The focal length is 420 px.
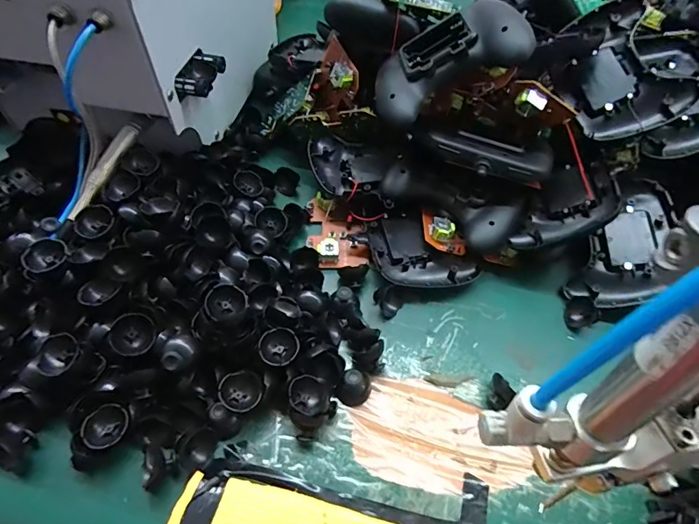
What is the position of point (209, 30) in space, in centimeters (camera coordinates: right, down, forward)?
(-12.8, -21.3, 38.9)

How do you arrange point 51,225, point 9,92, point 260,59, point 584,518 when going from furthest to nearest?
point 260,59 → point 9,92 → point 51,225 → point 584,518

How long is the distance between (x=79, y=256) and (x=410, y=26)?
0.323 metres

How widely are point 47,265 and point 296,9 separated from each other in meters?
0.597

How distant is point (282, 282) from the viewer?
0.337 meters

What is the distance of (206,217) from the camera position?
13.02 inches

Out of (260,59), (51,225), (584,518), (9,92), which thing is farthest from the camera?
(260,59)

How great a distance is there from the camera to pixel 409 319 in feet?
1.152

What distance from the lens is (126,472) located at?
274mm

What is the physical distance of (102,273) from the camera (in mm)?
305

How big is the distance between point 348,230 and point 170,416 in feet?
0.708

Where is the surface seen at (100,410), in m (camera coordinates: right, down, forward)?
(-0.164, 0.098, 0.280)

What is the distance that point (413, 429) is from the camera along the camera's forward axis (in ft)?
0.983

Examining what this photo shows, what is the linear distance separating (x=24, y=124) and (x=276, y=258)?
0.982ft

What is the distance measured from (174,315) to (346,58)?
0.901 feet

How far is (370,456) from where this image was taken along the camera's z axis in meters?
0.287

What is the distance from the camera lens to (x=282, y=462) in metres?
0.282

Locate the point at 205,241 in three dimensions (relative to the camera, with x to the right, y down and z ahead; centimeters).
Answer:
(-11.1, -1.6, 32.6)

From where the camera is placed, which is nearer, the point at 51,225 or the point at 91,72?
the point at 91,72

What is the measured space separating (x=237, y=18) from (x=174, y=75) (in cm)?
14.0

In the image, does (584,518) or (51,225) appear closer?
(584,518)

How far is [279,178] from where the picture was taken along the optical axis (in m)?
0.430

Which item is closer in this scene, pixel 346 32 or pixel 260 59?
pixel 346 32
